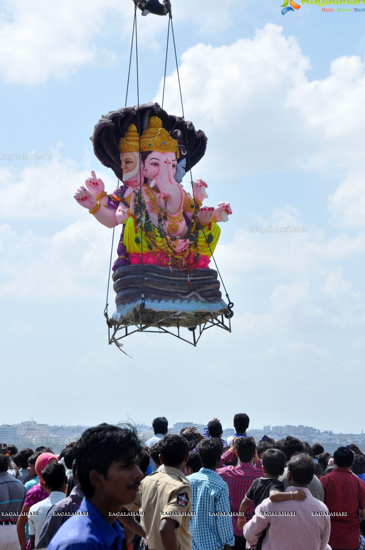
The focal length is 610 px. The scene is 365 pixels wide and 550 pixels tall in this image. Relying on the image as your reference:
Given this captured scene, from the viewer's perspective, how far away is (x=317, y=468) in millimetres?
6008

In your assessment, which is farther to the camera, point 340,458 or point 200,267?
point 200,267

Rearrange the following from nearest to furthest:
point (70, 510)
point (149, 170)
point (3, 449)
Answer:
1. point (70, 510)
2. point (3, 449)
3. point (149, 170)

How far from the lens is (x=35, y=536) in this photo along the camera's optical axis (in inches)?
199

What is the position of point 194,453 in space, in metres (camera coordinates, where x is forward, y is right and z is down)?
(6.07, 0.12, 1.76)

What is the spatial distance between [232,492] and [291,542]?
4.95 ft

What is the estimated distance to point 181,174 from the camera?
38.1ft

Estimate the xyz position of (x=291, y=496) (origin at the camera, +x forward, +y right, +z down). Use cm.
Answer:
(449, 80, 162)

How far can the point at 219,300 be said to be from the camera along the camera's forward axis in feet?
35.8

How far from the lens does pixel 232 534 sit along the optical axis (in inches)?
198

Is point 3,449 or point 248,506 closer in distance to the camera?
point 248,506

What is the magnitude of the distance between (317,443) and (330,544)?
2778 millimetres

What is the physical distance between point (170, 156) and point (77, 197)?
1.89 m

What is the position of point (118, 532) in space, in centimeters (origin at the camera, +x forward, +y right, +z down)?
(260, -27, 109)

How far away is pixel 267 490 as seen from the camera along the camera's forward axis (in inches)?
191

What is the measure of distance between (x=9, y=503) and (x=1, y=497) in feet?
0.34

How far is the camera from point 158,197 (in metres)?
11.0

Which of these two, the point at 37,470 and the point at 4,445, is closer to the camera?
the point at 37,470

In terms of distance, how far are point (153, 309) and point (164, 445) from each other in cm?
587

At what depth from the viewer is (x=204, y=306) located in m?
10.8

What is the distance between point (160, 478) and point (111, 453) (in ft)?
6.70

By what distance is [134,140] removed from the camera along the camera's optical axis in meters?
11.0

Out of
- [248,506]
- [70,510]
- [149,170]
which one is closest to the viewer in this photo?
[70,510]
